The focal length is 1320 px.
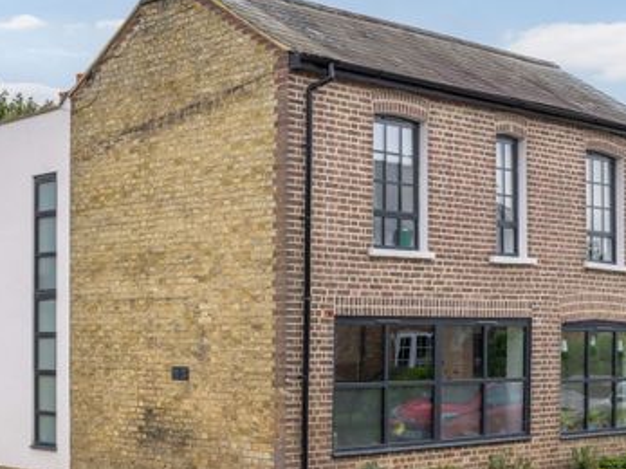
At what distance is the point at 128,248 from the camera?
60.4 ft

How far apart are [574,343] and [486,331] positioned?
2195 mm

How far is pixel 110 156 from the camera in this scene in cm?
1878

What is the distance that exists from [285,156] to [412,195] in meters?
2.48

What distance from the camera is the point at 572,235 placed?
20120 millimetres

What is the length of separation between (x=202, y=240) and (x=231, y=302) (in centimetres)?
100

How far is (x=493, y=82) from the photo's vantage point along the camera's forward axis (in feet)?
65.3

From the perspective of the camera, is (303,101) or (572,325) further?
(572,325)

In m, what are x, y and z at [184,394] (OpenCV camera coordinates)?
(-1.69, 2.10, 17.33)

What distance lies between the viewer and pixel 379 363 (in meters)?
17.3

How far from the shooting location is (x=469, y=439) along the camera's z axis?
18386 millimetres

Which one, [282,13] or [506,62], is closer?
[282,13]

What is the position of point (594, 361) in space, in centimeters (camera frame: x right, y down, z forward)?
(433, 196, 2070)

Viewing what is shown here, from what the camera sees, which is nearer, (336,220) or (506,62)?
(336,220)

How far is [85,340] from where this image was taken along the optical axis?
19073mm

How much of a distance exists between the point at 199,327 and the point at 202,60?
3.54 meters

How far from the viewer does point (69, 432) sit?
1922 centimetres

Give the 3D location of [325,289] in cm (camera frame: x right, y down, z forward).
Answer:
(15, 68, 1638)

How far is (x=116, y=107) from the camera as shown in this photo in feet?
61.5

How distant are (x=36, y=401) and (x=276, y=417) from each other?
5536 mm

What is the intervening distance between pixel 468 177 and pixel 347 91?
2599 millimetres
